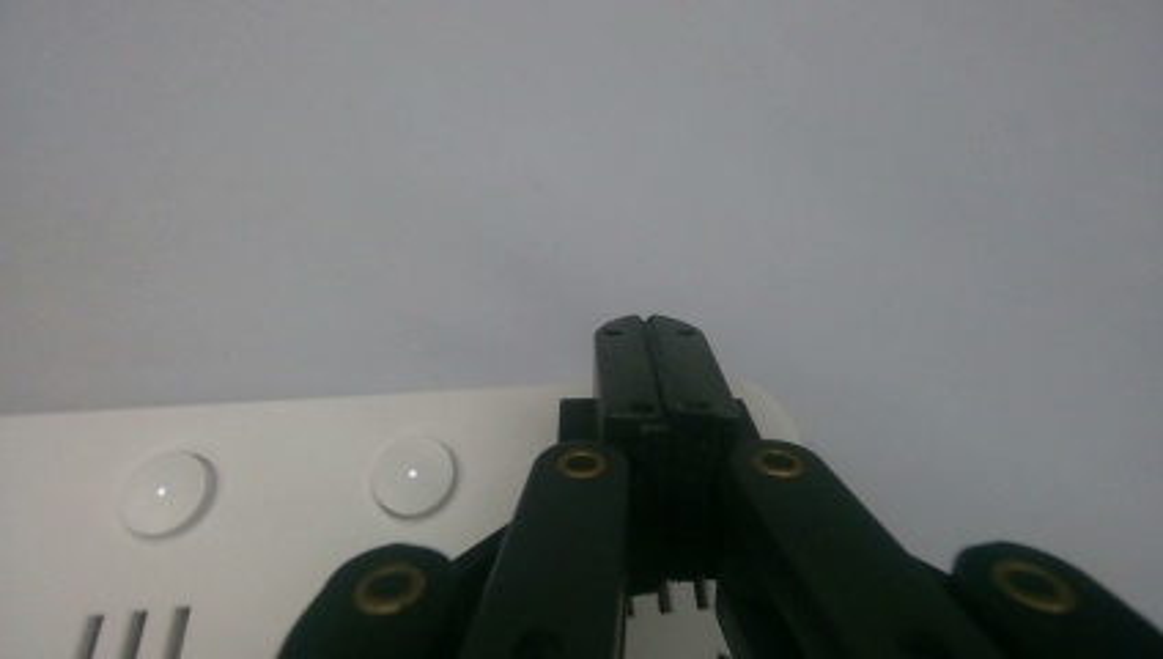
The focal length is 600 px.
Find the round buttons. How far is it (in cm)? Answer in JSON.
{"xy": [415, 479], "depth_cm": 10.6}
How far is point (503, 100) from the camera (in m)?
0.195
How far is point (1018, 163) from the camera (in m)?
0.196
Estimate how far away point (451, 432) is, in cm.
11.3
